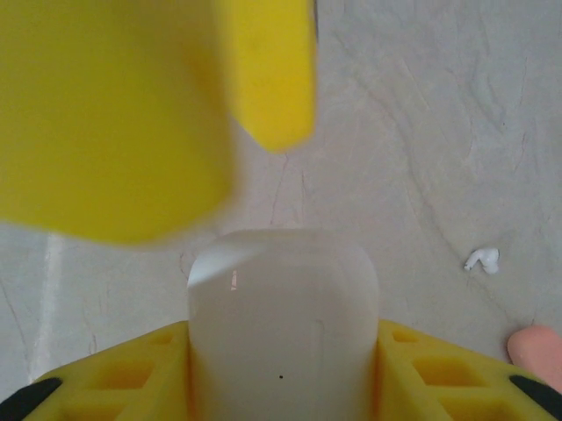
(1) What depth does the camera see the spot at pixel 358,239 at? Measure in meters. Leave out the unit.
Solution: 0.290
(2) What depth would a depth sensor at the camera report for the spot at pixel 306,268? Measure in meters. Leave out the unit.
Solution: 0.075
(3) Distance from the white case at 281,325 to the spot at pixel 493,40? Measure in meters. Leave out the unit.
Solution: 0.457
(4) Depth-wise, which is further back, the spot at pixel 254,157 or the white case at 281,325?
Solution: spot at pixel 254,157
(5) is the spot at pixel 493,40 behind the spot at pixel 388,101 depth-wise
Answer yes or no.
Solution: Yes.
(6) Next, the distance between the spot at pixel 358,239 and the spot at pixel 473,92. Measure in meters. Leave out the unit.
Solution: 0.217
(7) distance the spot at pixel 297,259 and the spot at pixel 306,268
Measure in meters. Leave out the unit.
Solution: 0.003
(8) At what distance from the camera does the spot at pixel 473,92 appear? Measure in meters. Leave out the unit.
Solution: 0.362
